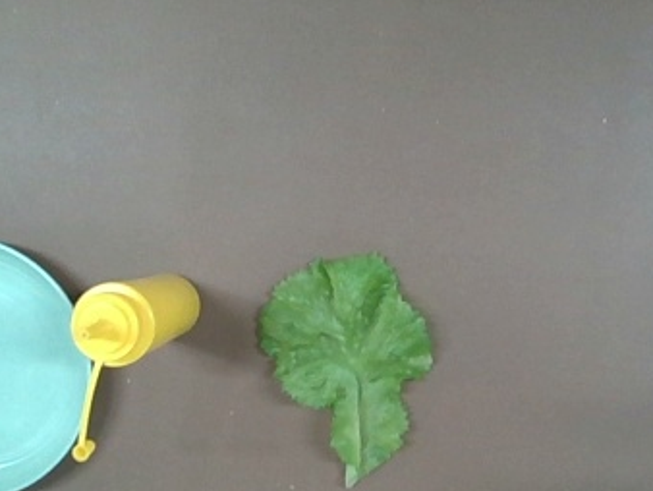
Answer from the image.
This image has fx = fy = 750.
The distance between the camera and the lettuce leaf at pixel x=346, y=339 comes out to 54 centimetres.
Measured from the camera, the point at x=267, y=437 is 56 centimetres away.
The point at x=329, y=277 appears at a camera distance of 55 centimetres.
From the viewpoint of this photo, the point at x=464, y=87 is 54 centimetres away.
